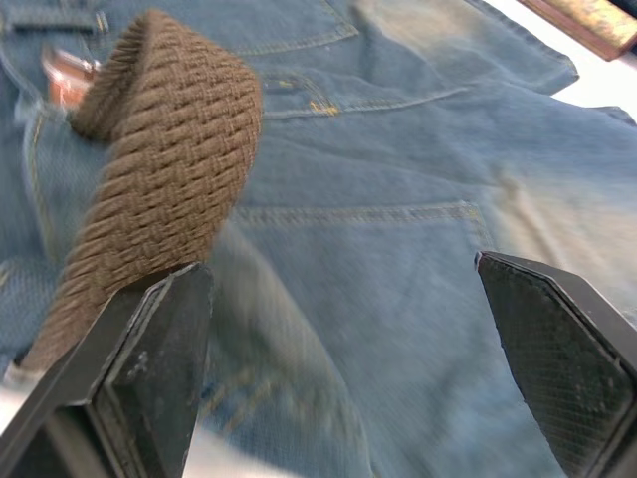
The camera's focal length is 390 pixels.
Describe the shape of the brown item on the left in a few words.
A long, flat band, folded over at the top
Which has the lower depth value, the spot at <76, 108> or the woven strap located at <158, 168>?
the woven strap located at <158, 168>
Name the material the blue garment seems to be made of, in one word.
Denim
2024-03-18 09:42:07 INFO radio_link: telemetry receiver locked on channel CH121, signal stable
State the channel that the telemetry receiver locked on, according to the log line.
Channel CH121
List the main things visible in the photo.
A blue denim garment, a brown woven strap, two dark gripper fingers and part of a patterned object in the top right corner are in view.
